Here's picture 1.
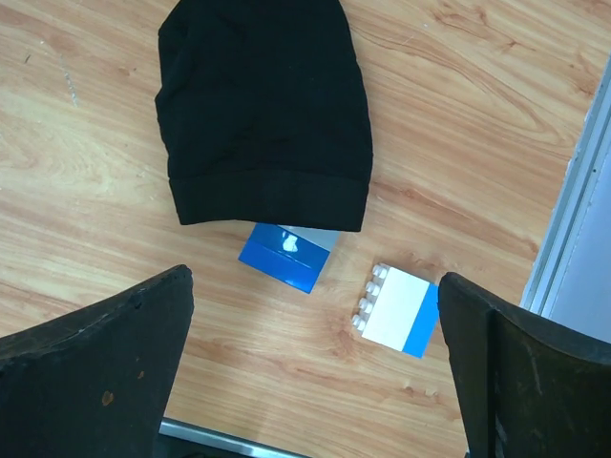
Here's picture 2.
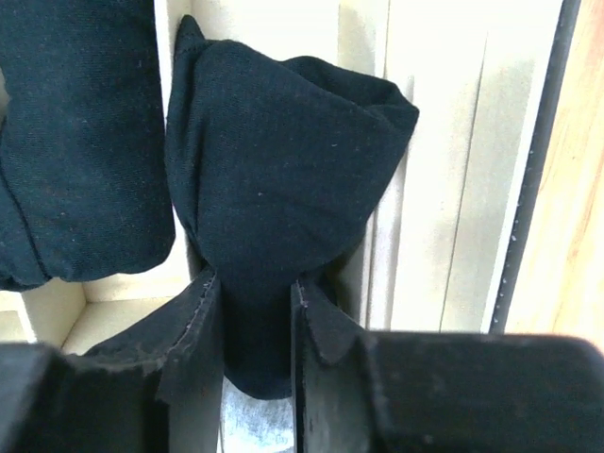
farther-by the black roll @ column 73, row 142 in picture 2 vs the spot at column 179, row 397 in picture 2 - 1.2 inches
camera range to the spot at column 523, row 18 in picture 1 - 14.8 inches
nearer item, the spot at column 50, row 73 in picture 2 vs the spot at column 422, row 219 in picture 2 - the spot at column 50, row 73 in picture 2
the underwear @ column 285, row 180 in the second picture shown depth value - 4.2 inches
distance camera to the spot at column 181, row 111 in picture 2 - 4.1 inches
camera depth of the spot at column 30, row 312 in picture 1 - 13.5 inches
